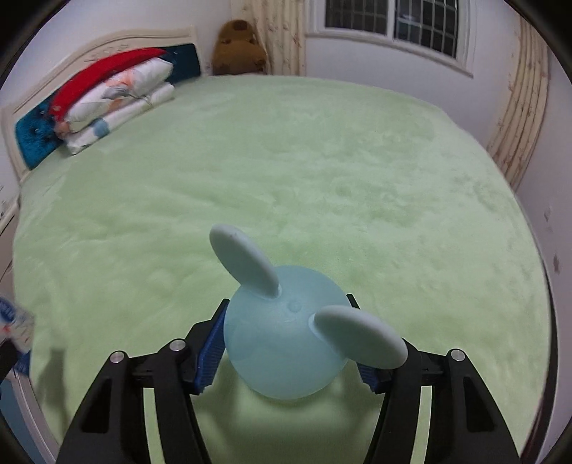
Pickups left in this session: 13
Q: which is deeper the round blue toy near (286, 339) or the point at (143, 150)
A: the point at (143, 150)
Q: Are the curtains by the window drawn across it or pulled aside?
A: Pulled aside
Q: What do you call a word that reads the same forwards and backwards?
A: A palindrome
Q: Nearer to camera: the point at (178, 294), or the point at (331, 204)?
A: the point at (178, 294)
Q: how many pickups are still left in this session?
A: 13 pickups
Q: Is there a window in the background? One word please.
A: Yes
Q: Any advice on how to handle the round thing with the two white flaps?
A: Hold it gently around its round body and avoid pulling on the white flaps.
